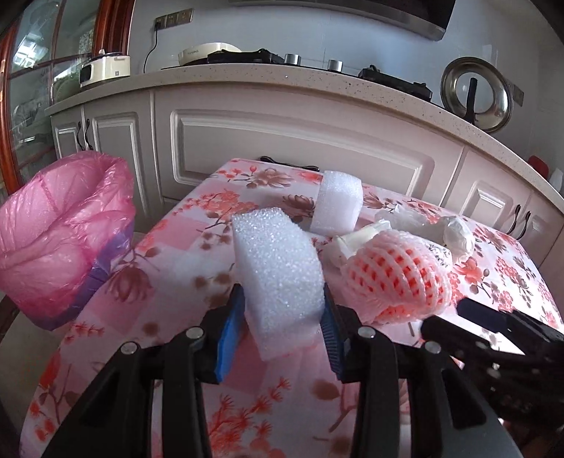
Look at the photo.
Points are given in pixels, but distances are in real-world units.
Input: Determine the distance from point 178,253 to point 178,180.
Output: About 422 millimeters.
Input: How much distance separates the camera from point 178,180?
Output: 573 millimeters or so.
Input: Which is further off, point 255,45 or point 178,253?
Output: Point 255,45 is further away.
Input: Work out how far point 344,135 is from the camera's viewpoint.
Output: The camera is 419 millimeters from point 344,135.
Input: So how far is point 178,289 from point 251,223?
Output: Around 130 millimeters.
